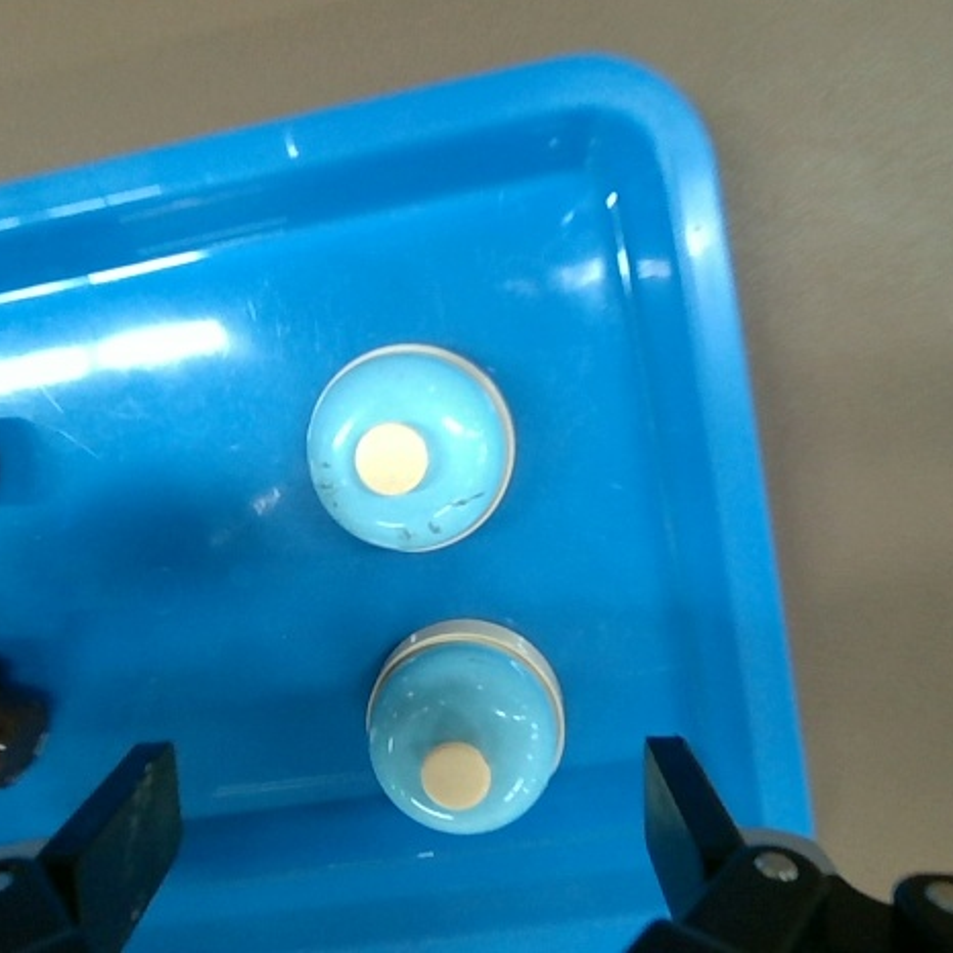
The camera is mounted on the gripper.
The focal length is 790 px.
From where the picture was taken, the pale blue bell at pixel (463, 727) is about 8.9 inches away.
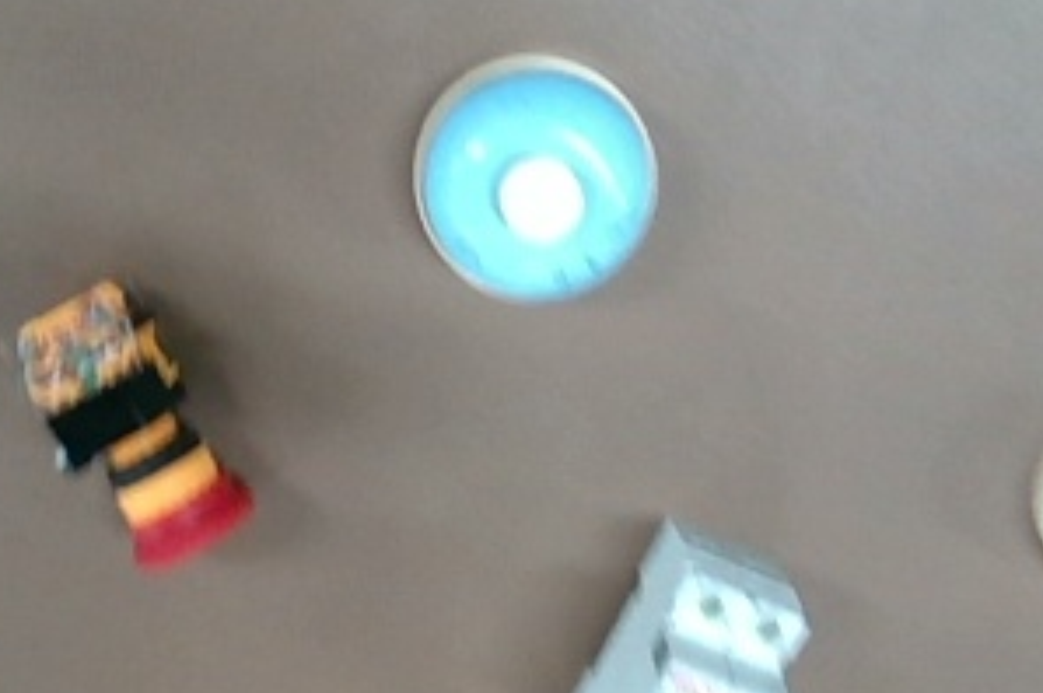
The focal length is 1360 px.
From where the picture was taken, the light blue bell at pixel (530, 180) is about 13.1 inches away.
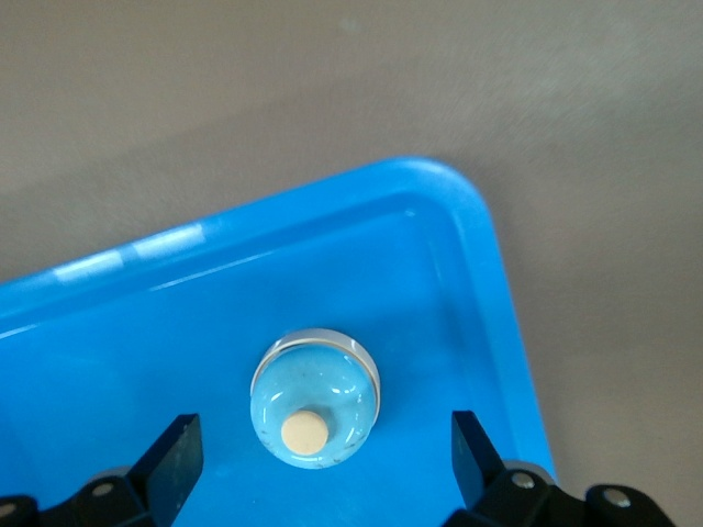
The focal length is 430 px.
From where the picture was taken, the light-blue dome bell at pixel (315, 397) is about 7.2 inches away.
